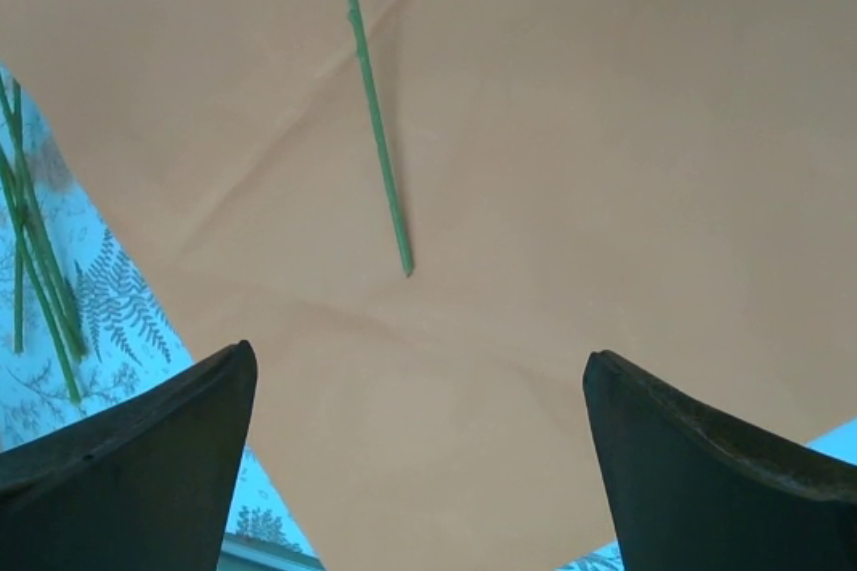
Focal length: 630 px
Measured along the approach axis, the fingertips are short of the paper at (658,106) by 152 mm.
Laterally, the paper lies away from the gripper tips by 102 mm right.
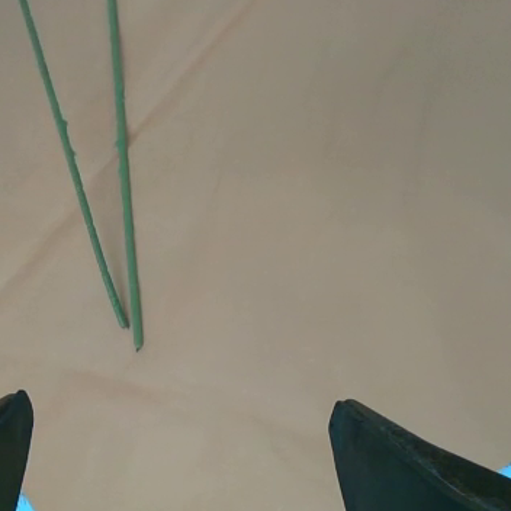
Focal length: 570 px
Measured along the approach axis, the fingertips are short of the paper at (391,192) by 165 mm.
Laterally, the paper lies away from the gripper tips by 107 mm right.
